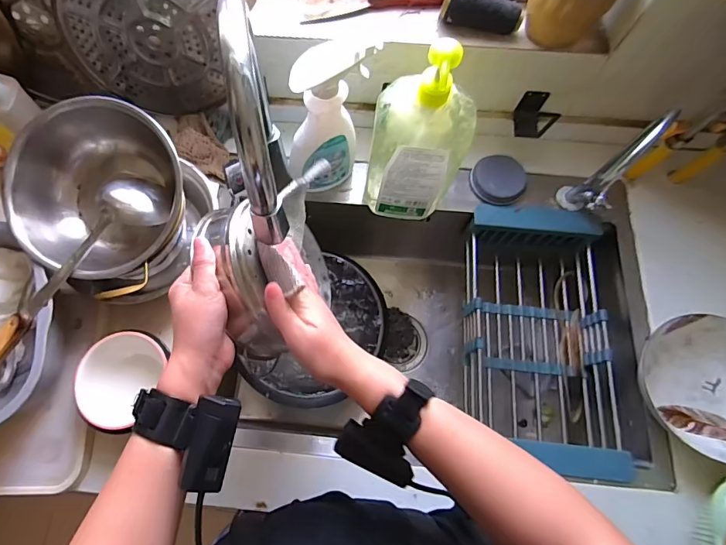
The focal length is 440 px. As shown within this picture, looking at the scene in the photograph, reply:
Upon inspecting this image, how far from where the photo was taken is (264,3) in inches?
23.80

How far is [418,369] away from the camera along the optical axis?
0.824 m

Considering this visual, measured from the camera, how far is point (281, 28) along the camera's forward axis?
600 mm

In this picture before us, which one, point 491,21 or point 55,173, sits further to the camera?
point 491,21

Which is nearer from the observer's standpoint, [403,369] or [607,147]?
[607,147]

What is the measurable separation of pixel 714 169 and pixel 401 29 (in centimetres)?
47.2

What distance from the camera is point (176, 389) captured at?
0.346 metres

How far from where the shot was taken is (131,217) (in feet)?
1.711

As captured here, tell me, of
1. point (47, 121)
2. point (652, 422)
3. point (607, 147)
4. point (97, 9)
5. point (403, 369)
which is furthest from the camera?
point (403, 369)

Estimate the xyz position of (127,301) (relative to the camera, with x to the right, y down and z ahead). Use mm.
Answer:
(-351, 44, 614)

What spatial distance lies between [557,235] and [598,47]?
0.884ft

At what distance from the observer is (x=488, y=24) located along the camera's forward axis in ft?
1.941

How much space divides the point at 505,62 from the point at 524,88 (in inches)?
1.90

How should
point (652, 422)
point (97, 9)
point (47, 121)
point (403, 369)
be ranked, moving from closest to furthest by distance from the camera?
point (47, 121), point (97, 9), point (652, 422), point (403, 369)

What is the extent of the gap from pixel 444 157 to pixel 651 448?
1.562 ft

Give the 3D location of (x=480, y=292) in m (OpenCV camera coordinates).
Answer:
(0.187, 0.033, 0.745)

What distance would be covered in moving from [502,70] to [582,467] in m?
0.565

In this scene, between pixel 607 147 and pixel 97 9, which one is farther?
pixel 607 147

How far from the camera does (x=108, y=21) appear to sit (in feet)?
1.836

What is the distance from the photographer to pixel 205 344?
1.193 ft

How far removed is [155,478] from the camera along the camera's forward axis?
319mm

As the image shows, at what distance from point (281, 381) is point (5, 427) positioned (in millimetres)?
368

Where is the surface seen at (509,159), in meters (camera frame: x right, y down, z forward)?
(0.227, -0.178, 0.722)
